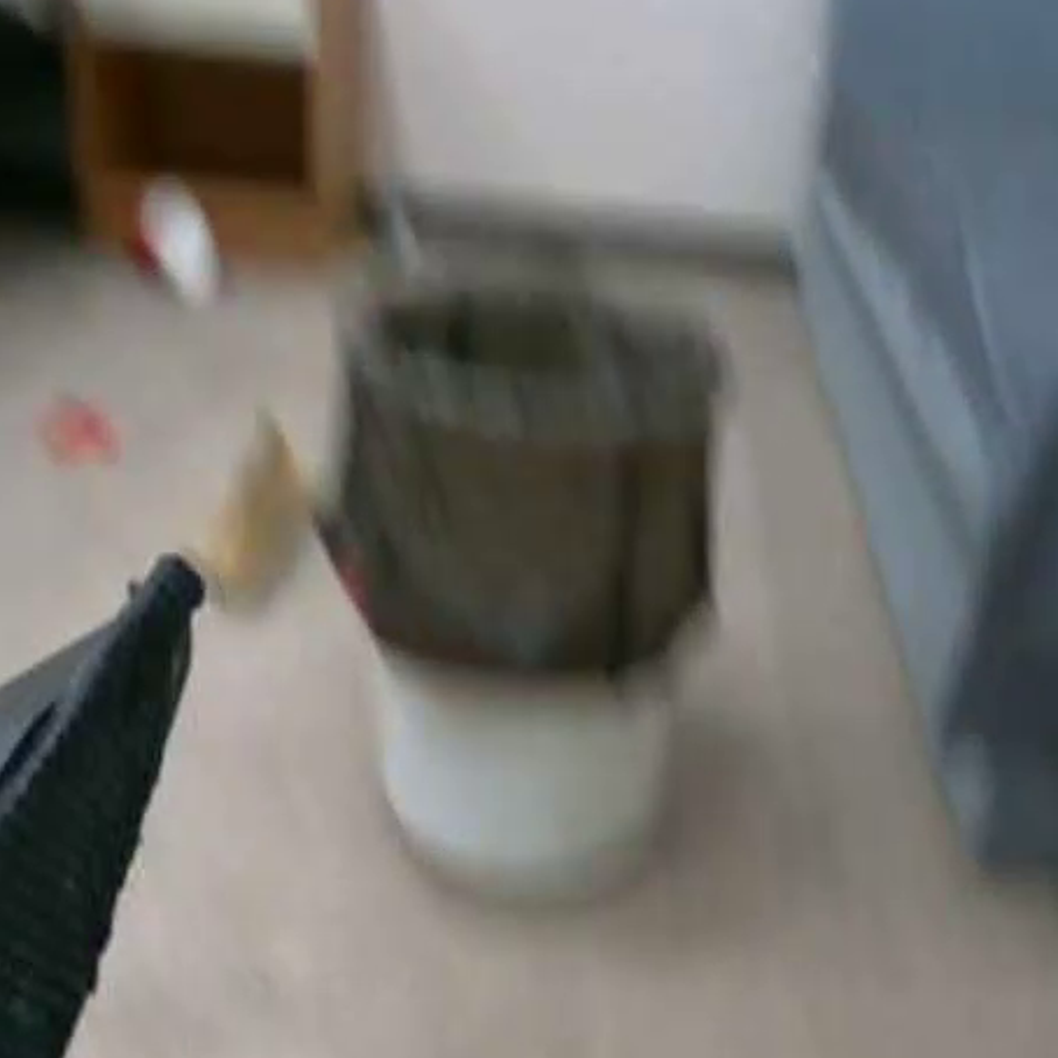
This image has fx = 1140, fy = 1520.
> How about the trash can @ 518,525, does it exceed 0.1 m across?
yes
